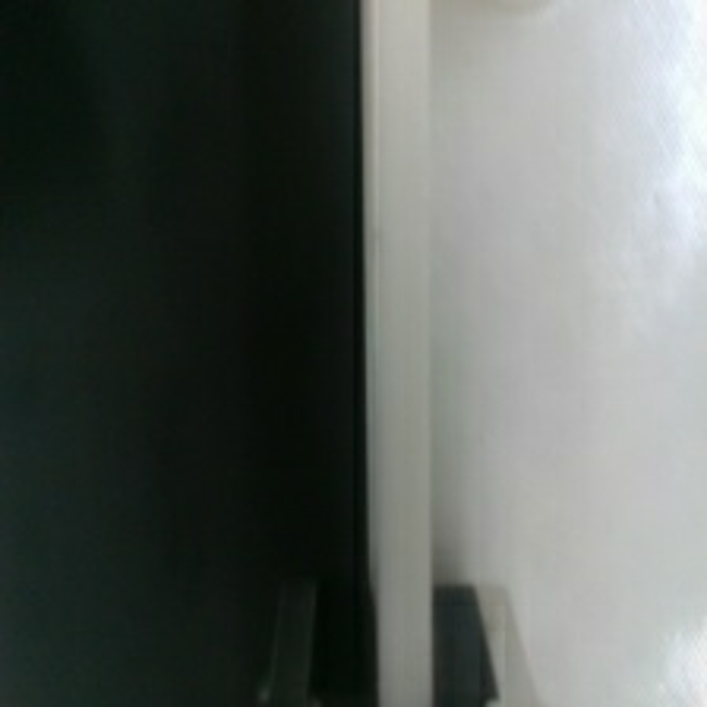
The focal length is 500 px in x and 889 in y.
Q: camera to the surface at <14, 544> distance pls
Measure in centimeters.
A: Its depth is about 9.2cm.
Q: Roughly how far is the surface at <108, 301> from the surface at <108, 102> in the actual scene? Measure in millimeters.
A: It comes to 20mm.
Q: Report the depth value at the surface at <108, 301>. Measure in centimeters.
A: The surface at <108, 301> sits about 9.0cm away.
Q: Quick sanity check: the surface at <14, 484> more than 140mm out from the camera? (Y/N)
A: N.
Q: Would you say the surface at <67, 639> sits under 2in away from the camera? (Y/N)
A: N.
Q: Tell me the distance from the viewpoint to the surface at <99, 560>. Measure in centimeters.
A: The surface at <99, 560> sits about 9.3cm away.
